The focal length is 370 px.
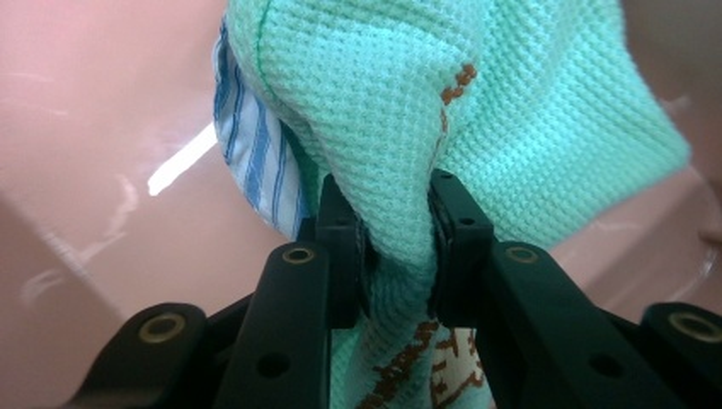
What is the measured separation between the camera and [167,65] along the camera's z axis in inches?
4.83

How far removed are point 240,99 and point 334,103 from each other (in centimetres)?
3.6

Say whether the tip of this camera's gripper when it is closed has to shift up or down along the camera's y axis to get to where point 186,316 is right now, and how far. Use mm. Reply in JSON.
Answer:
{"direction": "down", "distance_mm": 17}

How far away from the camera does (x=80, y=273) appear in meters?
0.129

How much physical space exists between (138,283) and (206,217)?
3.5 centimetres

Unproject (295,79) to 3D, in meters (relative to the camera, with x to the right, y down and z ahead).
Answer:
(-0.014, -0.026, 0.078)

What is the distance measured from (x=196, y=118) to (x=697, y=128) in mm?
165

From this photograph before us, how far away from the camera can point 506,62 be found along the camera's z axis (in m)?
0.095

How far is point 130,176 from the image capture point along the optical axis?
0.126 metres

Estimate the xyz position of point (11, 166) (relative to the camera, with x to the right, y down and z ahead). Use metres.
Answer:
(-0.121, -0.013, 0.127)

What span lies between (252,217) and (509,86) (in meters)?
0.089

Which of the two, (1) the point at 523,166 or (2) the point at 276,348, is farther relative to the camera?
(1) the point at 523,166

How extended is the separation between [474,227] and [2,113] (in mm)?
158

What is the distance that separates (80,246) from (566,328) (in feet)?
0.487

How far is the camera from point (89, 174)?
0.415 ft

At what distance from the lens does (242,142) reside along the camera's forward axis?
0.101m

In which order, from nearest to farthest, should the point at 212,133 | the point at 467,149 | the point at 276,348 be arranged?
the point at 276,348 < the point at 467,149 < the point at 212,133

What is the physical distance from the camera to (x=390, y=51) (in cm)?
7.6

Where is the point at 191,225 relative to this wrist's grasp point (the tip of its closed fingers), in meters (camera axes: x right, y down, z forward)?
(-0.068, 0.005, 0.016)

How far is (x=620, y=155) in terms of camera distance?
0.321ft

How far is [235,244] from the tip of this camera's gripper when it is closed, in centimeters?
5.7

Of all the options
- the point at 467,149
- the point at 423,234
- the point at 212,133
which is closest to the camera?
the point at 423,234

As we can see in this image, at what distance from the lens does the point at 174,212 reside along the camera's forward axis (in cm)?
12.7

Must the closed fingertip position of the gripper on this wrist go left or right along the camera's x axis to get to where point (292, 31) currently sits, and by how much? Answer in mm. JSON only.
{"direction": "left", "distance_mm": 24}

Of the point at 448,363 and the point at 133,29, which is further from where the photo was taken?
the point at 133,29

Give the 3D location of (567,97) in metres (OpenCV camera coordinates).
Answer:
(0.055, -0.028, 0.098)

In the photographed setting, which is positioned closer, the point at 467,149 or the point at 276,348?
the point at 276,348
